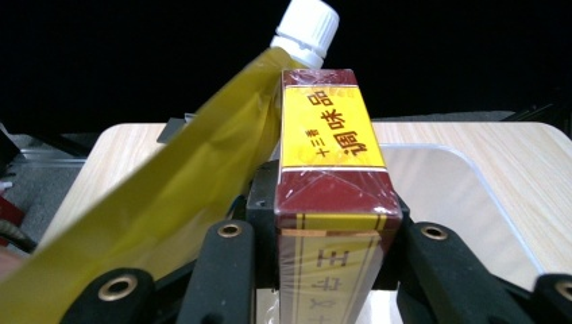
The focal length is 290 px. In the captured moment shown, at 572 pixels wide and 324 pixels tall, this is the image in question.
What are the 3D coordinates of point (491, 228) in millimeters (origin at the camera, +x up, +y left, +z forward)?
(-47, -146, 206)

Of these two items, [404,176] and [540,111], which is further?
[540,111]

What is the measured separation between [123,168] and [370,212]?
1.078 feet

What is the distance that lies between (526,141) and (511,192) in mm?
106

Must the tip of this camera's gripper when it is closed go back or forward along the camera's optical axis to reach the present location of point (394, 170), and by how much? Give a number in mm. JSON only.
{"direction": "forward", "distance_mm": 138}

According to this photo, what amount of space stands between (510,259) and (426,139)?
8.33 inches

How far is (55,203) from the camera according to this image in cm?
107.9

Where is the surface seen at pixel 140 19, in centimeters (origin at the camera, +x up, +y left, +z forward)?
(34.2, 34.3, 69.3)

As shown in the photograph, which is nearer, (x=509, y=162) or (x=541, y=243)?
(x=541, y=243)

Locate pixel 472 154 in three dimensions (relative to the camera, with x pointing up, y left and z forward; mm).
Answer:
(11, -234, 363)

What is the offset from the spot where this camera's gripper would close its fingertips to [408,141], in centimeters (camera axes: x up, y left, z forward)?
(3.6, -14.9, 26.2)

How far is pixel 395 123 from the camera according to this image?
0.394m

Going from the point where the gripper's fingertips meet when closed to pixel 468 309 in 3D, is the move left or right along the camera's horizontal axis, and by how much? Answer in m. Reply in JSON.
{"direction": "right", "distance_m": 0.022}

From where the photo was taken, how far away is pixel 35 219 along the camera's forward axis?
1.034 m

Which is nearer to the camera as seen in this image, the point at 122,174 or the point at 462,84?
the point at 122,174

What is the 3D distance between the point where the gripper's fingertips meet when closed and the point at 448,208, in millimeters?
190

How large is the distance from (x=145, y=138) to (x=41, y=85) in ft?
2.483

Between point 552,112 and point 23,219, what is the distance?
1943mm

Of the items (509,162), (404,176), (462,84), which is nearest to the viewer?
(404,176)

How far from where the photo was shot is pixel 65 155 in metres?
1.178

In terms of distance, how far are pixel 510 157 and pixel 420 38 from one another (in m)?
0.519

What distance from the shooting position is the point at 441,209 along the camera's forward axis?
0.254 m

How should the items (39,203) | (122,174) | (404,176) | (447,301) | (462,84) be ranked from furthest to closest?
(39,203)
(462,84)
(122,174)
(404,176)
(447,301)

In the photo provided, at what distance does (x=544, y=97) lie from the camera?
3.348 ft

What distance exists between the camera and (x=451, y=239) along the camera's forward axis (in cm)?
6.9

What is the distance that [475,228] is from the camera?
8.68 inches

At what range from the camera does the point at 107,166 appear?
32.6 centimetres
